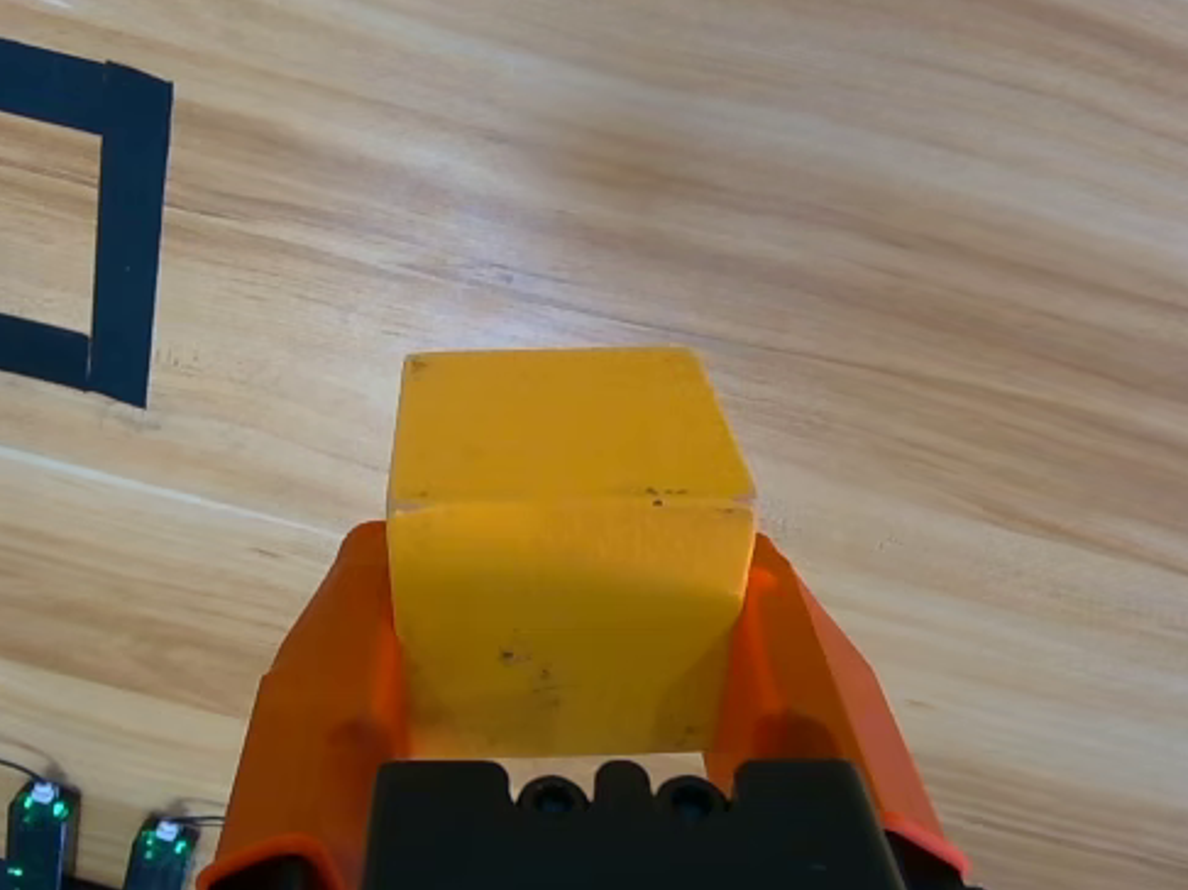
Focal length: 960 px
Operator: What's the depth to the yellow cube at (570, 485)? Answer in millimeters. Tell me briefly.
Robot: The yellow cube at (570, 485) appears at a camera distance of 112 millimeters.
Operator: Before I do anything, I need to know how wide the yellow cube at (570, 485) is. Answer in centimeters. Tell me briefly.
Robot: The yellow cube at (570, 485) has a width of 4.3 centimeters.
